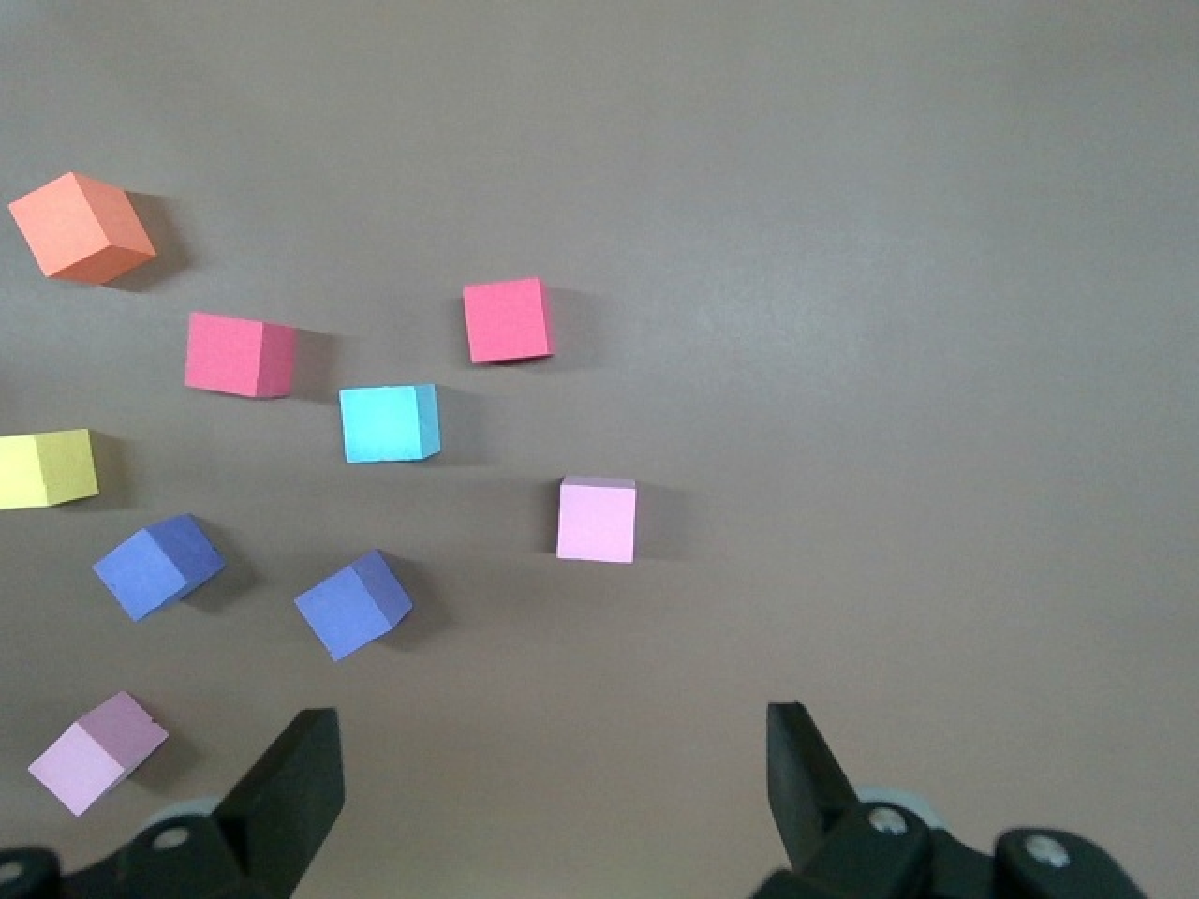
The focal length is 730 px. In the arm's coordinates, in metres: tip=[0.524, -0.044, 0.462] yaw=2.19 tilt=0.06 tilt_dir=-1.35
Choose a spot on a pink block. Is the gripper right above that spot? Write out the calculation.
Pink block: pixel (510, 328)
Where the gripper would land: (617, 472)
Offset right in the picture ≈ -0.081 m
Offset up in the picture ≈ 0.119 m
Picture right, in the arm's axes = (cos(yaw), sin(yaw)) = (cos(2.19), sin(2.19)) = (-0.580, 0.814)
Picture up, in the arm's axes = (-sin(yaw), cos(yaw)) = (-0.814, -0.580)
Move = offset right × picture right + offset up × picture up = -0.081 × (-0.580, 0.814) + 0.119 × (-0.814, -0.580) = (-0.050, -0.135) m
Goal = tip + move = (0.524, -0.044) + (-0.050, -0.135) = (0.474, -0.179) m
Distance to move = √((-0.050)² + (-0.135)²) = 0.144 m
Lined up (within 0.02 m)? 0.144 ≥ 0.02, so no
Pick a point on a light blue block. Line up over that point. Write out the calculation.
Light blue block: pixel (388, 422)
Where the gripper would land: (617, 472)
Offset right in the picture ≈ -0.179 m
Offset up in the picture ≈ 0.047 m
Picture right, in the arm's axes = (cos(yaw), sin(yaw)) = (cos(2.19), sin(2.19)) = (-0.580, 0.814)
Picture up, in the arm's axes = (-sin(yaw), cos(yaw)) = (-0.814, -0.580)
Move = offset right × picture right + offset up × picture up = -0.179 × (-0.580, 0.814) + 0.047 × (-0.814, -0.580) = (0.066, -0.173) m
Goal = tip + move = (0.524, -0.044) + (0.066, -0.173) = (0.590, -0.217) m
Distance to move = √(0.066² + (-0.173)²) = 0.185 m
Lined up already (within 0.02 m)? 0.185 ≥ 0.02, so no
